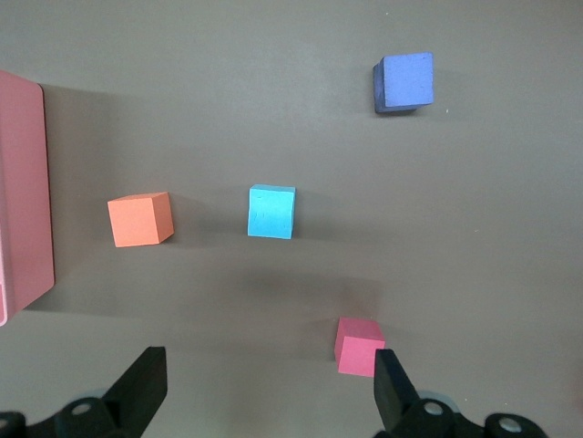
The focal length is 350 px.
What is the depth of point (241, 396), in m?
0.58
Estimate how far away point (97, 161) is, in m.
0.50
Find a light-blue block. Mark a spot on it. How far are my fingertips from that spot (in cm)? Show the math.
Where the fingertips would meet: pixel (272, 356), depth ≈ 16.4 cm
Light-blue block: pixel (271, 203), depth ≈ 45.0 cm
Ahead = object depth - fingertip depth = 45.0 - 16.4 = 28.6 cm
Right of the fingertips ≈ -1.8 cm
Down from the fingertips ≈ -8.8 cm
Total distance = √(ahead² + right² + down²) = √(28.6² + (-1.8)² + (-8.8)²) = 30.0 cm
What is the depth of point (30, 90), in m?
0.46
